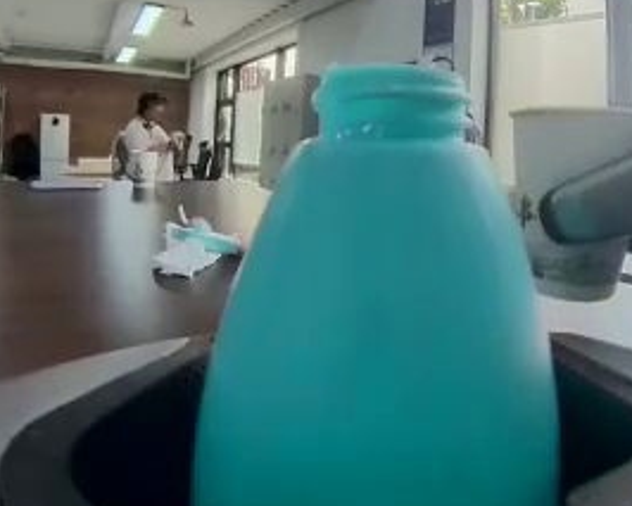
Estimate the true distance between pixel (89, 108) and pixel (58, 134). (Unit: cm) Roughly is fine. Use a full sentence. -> From pixel (89, 108) to pixel (58, 134) it is 64 cm.
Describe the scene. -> An open teal bottle stands close to the camera, with a pale cup to its right and a dark, shiny table stretching away to the left. A small white and light blue item lies on the table. In the background, a person in a white top is near a brown wall, with windows and ceiling lights in the room.
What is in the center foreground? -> It is a teal bottle with a threaded neck and no cap.
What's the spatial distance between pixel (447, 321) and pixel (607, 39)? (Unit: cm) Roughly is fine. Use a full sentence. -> The Euclidean distance from pixel (447, 321) to pixel (607, 39) measures 261 cm.
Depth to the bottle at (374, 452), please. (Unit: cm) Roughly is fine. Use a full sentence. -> In camera coordinates, the bottle at (374, 452) has a depth of 7 cm.
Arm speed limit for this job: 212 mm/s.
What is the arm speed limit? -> The arm speed limit is 212 mm/s.
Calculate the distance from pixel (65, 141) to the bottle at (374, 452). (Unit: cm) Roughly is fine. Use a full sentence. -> Between pixel (65, 141) and the bottle at (374, 452), the distance is 649 cm.
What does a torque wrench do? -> It tightens a fastener to a chosen torque.
